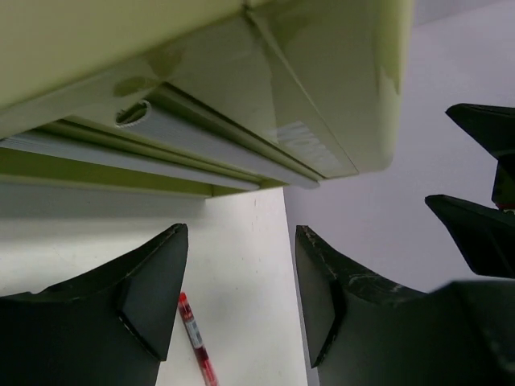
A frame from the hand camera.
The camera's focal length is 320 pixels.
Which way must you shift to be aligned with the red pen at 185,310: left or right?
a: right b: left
b
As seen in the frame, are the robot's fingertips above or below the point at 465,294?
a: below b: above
b
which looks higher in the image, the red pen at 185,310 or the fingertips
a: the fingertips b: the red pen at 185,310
a
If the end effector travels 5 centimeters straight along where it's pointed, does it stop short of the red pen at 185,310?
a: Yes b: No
b
